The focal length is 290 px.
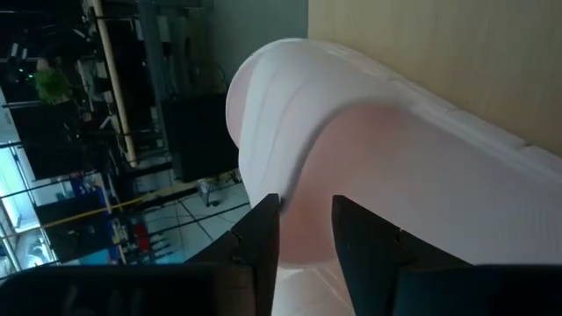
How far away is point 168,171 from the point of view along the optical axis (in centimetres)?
274.3

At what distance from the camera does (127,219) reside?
2419 mm

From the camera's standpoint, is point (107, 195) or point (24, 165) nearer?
point (107, 195)

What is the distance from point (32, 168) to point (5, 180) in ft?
1.528

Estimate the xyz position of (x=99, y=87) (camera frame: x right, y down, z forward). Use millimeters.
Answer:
(-1338, -535, 2055)

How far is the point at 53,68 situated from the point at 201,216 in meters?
2.011

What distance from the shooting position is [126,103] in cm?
203.5

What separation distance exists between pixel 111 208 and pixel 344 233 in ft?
8.659

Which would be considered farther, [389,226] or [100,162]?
[100,162]

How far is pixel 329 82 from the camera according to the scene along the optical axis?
0.400ft

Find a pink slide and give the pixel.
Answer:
(369, 175)

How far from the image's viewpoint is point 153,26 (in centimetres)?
209.0

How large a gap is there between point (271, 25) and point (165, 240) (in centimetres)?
361.8

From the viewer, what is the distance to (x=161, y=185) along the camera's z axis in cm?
284.7

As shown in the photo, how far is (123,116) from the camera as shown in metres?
2.042

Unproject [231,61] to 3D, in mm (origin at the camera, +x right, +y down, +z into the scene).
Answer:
(-396, -759, 2182)

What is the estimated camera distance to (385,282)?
6.7cm

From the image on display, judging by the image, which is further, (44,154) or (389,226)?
(44,154)
